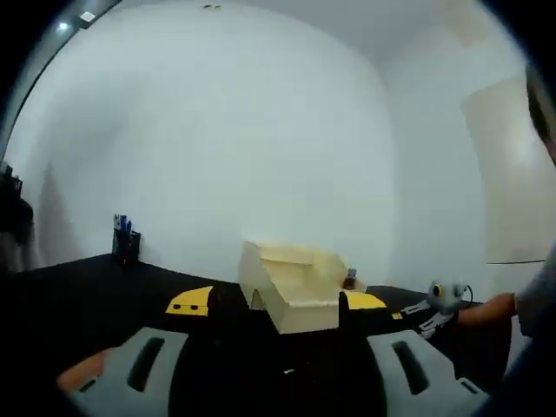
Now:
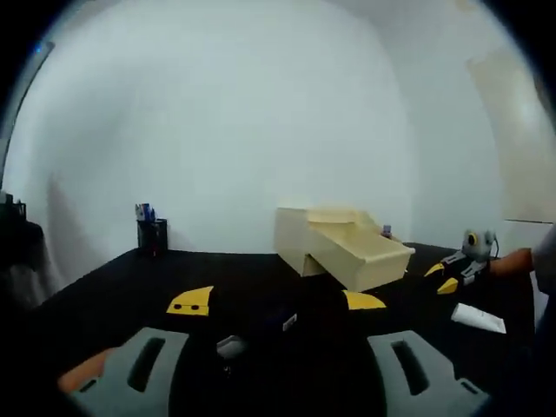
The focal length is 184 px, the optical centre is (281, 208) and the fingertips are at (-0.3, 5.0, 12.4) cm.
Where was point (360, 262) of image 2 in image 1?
[285, 306]
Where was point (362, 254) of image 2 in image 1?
[294, 297]
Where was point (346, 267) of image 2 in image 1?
[277, 308]
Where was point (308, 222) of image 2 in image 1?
[262, 260]
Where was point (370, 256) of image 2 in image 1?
[299, 301]
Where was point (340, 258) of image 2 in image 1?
[274, 298]
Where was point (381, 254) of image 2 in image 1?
[312, 300]
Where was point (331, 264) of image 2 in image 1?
[268, 303]
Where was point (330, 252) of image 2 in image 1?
[269, 291]
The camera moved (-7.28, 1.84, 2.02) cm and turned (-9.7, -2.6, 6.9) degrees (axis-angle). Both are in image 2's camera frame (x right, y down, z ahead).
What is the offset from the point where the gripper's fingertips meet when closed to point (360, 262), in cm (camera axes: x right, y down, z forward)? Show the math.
In image 1: (285, 306)
Lens distortion: too large to triangulate
Depth by eye ≈ 21.5 cm
Right of the camera ≈ 10.2 cm
Down from the camera ≈ 7.0 cm
From the fingertips = (right, down, depth) − fingertips = (10.2, 7.0, 21.5) − (-0.3, 5.0, 12.4) = (10.5, 2.0, 9.1) cm
Between the fingers? no
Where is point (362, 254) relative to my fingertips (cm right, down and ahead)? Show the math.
In image 1: (294, 297)
Lens distortion: too large to triangulate
Depth by eye ≈ 22.9 cm
Right of the camera ≈ 11.2 cm
Down from the camera ≈ 6.2 cm
From the fingertips = (right, down, depth) − fingertips = (11.2, 6.2, 22.9) − (-0.3, 5.0, 12.4) = (11.5, 1.2, 10.5) cm
Between the fingers? no
